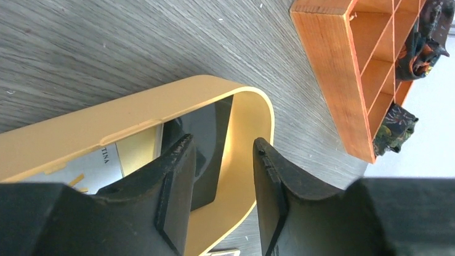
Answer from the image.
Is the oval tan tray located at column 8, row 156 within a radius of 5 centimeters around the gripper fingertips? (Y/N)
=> N
